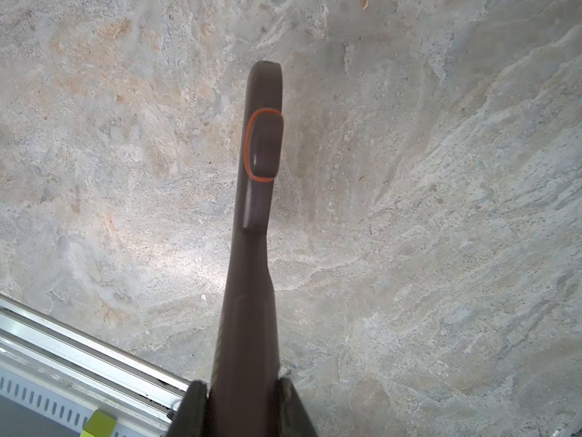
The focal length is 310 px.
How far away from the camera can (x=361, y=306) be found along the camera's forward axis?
338 mm

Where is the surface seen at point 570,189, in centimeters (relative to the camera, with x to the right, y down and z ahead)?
(23.7, -2.4, 32.4)

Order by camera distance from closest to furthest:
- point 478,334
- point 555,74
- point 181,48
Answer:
point 181,48 < point 555,74 < point 478,334

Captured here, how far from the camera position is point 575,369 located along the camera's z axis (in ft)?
1.166

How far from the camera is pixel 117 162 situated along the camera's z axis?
301mm

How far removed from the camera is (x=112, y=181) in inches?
11.99

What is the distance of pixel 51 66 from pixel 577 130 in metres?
0.488

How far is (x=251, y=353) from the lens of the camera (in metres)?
0.091

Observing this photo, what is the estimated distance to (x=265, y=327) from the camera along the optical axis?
102 millimetres

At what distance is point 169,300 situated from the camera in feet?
1.084

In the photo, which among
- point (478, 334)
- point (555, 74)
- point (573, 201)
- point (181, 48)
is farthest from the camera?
point (478, 334)

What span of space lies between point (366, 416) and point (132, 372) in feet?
0.899

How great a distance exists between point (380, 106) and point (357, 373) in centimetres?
25.6

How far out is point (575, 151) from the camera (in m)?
0.318

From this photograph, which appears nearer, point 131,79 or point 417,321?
point 131,79

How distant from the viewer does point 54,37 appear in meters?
0.276

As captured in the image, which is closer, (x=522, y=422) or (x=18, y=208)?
(x=18, y=208)

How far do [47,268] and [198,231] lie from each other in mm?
191

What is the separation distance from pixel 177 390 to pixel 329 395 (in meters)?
0.177

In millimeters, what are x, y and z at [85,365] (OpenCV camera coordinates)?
(-252, 169, 339)

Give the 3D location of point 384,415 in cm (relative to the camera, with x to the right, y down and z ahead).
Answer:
(9.8, 20.2, 36.2)

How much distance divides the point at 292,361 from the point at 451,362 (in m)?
0.161

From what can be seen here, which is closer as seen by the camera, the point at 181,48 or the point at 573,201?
the point at 181,48
